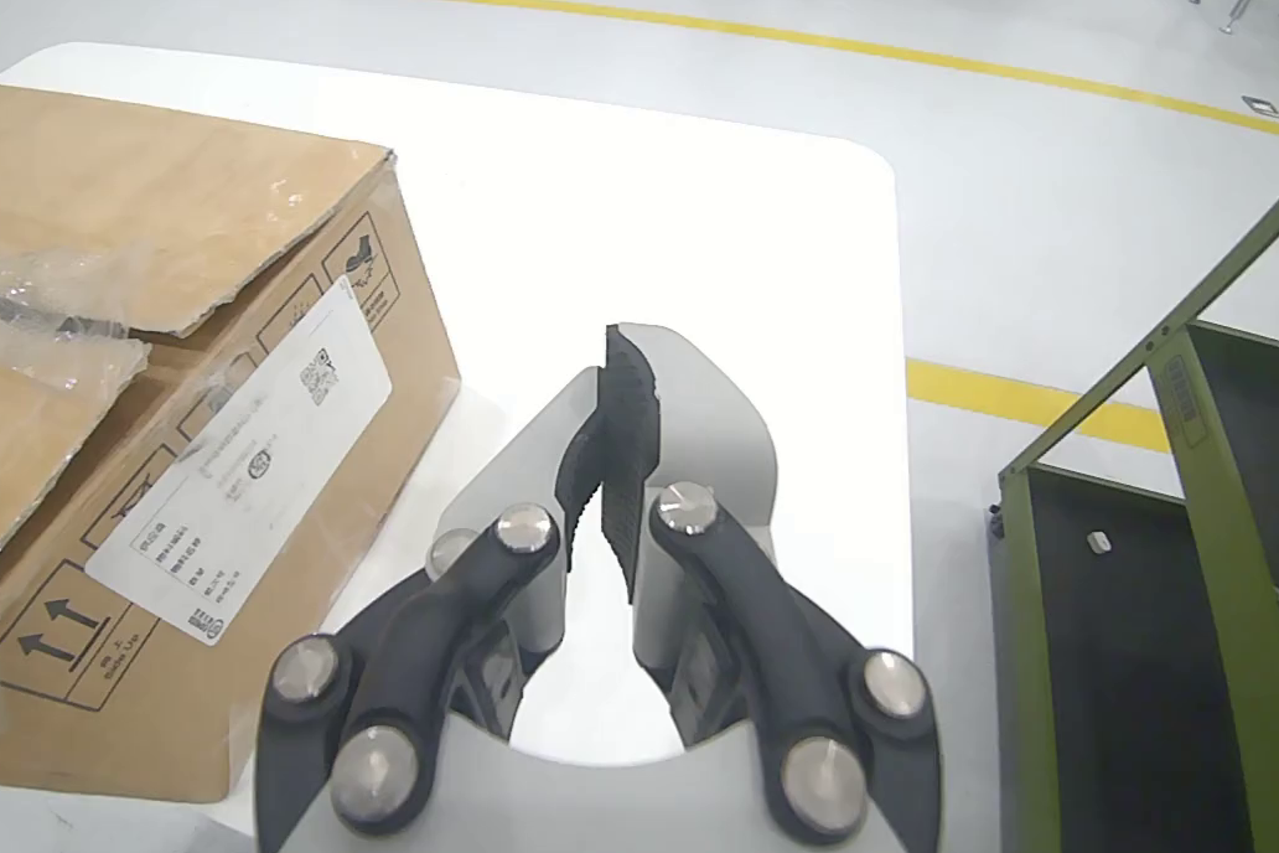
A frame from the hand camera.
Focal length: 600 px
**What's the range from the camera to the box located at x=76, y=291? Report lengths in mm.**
Roughly 194 mm

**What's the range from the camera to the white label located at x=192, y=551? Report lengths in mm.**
Roughly 205 mm

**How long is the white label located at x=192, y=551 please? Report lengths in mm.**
Roughly 130 mm

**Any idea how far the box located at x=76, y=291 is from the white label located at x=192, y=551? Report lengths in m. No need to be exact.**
Roughly 0.10 m

